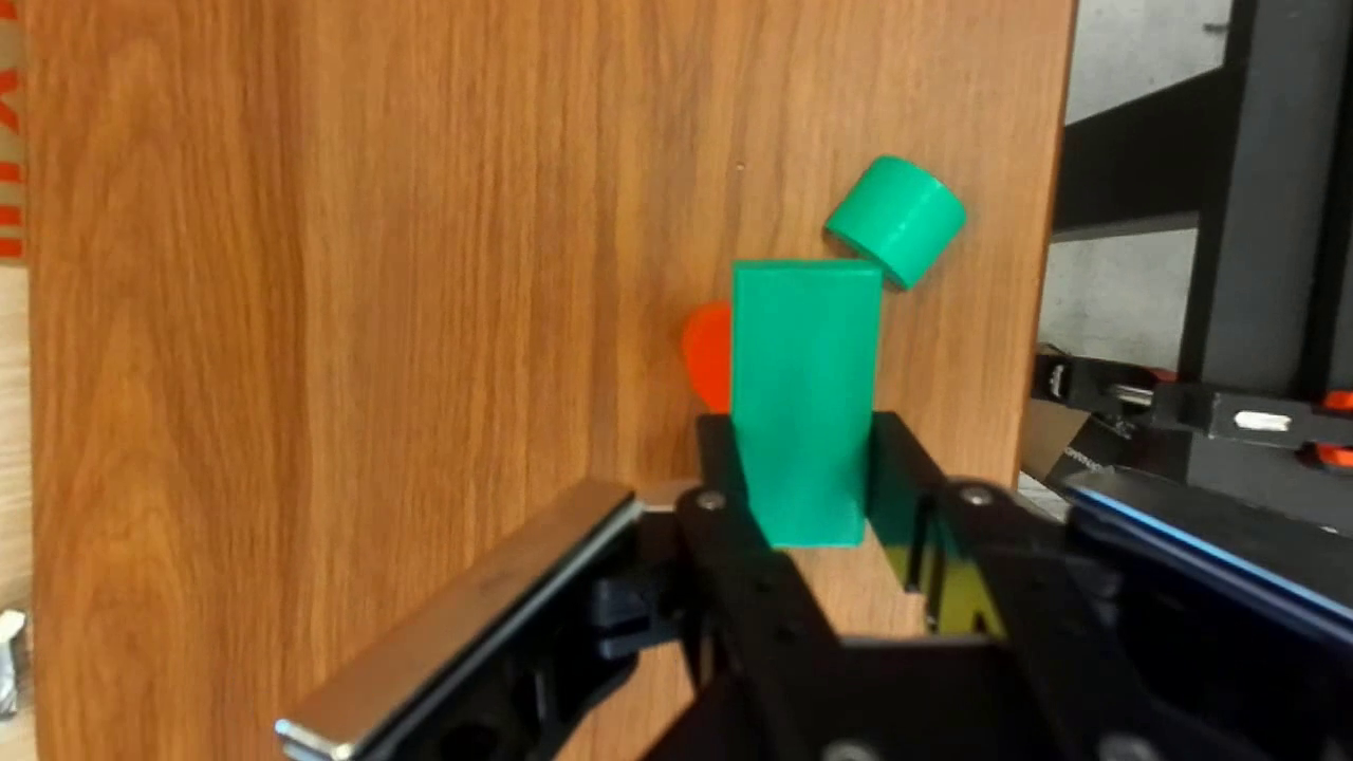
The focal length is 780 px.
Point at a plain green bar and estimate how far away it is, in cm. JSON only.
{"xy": [805, 302], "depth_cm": 15.7}
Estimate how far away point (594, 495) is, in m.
0.129
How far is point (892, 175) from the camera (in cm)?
25.9
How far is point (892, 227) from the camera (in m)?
0.257
